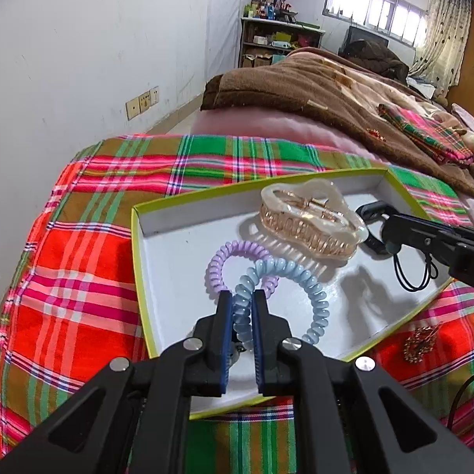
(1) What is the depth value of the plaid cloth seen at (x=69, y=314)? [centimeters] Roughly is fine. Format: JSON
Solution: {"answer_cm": 14}
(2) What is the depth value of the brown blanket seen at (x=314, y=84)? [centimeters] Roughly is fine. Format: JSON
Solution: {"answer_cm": 46}
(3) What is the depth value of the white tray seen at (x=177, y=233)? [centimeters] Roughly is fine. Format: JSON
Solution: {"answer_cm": 20}
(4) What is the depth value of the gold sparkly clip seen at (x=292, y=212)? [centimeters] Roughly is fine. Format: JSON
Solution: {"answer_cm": 18}
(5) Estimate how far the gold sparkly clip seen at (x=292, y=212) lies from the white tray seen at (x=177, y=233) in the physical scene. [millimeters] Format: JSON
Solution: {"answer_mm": 96}
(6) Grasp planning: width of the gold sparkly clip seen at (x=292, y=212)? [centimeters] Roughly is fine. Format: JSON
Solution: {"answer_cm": 6}
